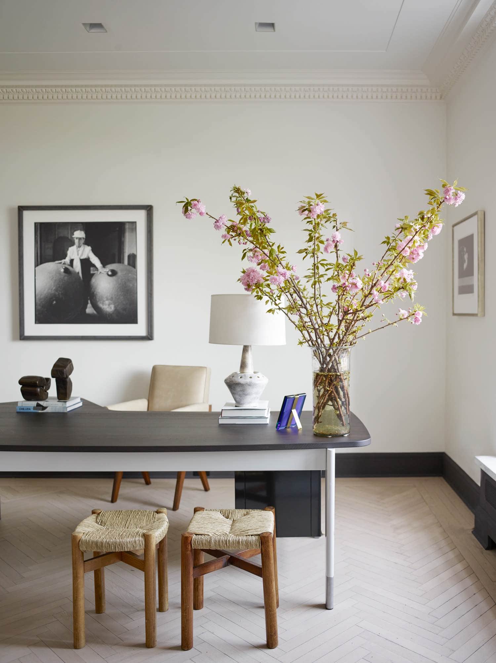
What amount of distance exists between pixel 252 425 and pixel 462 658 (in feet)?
4.32

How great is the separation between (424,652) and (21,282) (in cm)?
388

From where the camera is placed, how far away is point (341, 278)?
7.72 ft

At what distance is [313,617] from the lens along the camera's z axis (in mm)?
2508

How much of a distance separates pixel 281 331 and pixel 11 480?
3.02 metres

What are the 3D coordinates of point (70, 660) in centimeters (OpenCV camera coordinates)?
(-70, 130, 221)

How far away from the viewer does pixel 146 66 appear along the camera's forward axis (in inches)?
171

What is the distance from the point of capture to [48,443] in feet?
7.95

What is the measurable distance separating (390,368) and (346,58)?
2.43 metres

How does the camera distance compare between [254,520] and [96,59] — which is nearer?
[254,520]

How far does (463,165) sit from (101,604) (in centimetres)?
366

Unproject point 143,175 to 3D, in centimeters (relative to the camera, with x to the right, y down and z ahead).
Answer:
(-86, -129, 461)

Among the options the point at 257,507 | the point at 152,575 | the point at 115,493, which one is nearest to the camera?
the point at 152,575

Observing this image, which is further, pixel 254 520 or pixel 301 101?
pixel 301 101

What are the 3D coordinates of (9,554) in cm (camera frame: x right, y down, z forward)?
(-135, 127, 318)

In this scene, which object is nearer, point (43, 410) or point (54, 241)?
point (43, 410)

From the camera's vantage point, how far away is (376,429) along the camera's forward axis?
15.3 ft

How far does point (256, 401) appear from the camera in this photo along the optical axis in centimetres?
296

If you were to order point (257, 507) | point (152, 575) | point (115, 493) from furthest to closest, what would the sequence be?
point (115, 493) → point (257, 507) → point (152, 575)

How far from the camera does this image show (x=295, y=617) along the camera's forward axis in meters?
2.51

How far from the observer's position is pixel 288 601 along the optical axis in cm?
265

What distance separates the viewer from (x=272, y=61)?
4230mm

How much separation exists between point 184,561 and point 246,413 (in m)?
0.84
